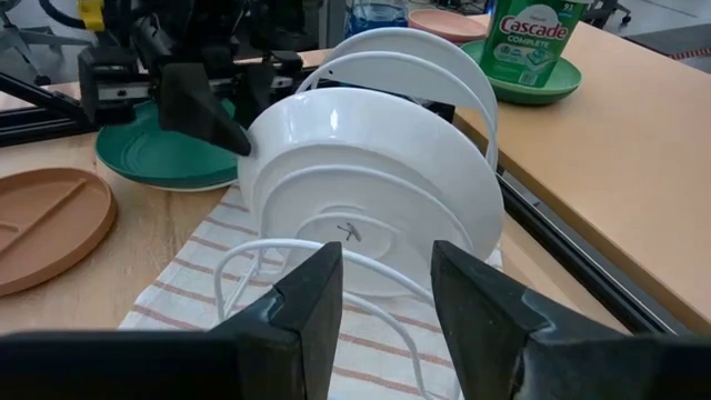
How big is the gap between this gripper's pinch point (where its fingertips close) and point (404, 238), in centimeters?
14.5

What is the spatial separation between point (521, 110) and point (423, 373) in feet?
1.797

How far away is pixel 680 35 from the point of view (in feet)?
10.315

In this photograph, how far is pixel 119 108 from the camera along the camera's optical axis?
0.264m

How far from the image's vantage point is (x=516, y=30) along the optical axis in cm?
67.4

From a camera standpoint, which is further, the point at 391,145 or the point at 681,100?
the point at 681,100

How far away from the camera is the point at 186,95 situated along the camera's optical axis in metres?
0.263

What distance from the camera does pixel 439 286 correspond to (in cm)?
9.8

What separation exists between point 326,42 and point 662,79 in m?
1.701

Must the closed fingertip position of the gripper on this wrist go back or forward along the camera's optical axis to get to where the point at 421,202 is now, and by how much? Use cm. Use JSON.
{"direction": "forward", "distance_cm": 12.7}

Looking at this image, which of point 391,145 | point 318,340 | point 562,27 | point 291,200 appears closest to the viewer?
point 318,340

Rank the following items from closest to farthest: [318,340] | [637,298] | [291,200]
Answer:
[318,340] < [291,200] < [637,298]

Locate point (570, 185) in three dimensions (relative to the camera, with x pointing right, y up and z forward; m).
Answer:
(0.314, 0.023, 0.527)

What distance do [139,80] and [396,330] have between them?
295 mm

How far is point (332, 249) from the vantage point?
0.096 meters

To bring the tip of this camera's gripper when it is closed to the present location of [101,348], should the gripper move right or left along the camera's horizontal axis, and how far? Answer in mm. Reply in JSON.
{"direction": "left", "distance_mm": 35}

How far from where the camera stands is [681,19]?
11.127ft

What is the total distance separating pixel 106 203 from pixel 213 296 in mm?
208

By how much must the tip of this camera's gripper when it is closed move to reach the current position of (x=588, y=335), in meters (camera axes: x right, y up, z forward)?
(0.026, -0.003, -0.053)

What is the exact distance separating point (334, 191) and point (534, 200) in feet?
1.273

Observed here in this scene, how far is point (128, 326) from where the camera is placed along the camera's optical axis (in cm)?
33.9

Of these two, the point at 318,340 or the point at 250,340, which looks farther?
the point at 318,340

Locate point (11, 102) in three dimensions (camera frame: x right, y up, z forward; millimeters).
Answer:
(-572, 161, 584)

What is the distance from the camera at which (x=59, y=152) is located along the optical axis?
0.522m

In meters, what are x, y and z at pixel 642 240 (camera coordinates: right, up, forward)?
(0.360, -0.051, 0.449)

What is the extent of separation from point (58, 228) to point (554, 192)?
64.4 centimetres

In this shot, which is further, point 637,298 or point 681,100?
point 681,100
